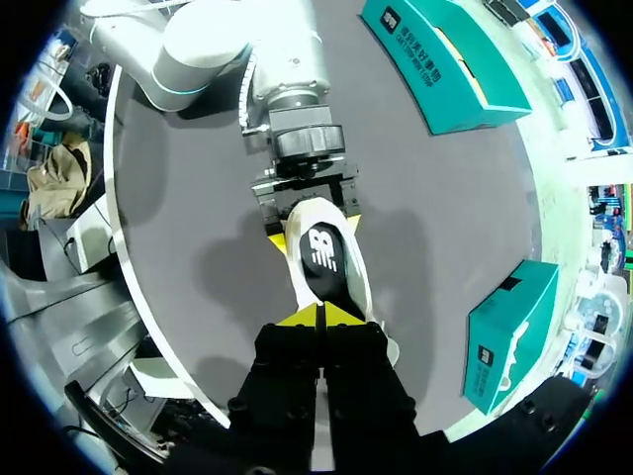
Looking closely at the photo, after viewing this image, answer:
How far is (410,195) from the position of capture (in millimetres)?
333

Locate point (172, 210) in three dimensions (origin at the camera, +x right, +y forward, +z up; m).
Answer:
(-0.240, 0.278, 0.029)

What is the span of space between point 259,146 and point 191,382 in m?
0.484

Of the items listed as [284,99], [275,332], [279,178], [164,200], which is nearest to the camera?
[275,332]

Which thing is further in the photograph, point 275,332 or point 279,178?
point 279,178

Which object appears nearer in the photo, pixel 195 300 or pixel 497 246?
pixel 195 300

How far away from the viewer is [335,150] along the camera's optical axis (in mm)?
178

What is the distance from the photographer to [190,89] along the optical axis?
18.6 cm

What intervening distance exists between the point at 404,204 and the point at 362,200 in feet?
0.247

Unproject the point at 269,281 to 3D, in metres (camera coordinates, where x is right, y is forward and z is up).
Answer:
(-0.078, 0.304, -0.081)

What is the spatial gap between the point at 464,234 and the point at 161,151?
0.591 meters

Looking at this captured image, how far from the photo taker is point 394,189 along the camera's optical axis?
1.076 ft

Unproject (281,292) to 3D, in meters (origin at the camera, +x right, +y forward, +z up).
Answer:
(-0.061, 0.307, -0.098)

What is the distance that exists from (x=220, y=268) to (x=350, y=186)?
22.8cm

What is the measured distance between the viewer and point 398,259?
33.2 centimetres

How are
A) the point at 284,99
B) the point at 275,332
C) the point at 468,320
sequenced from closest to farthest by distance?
the point at 275,332
the point at 284,99
the point at 468,320

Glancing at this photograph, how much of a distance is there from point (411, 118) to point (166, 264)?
510 mm

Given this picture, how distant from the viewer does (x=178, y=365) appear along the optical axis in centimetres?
28.3

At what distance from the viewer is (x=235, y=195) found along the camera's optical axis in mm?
293

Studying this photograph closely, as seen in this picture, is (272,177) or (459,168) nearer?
(272,177)

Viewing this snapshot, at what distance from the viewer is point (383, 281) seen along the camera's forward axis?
33.0 cm

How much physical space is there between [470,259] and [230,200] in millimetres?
468

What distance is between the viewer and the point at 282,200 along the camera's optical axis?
302 millimetres
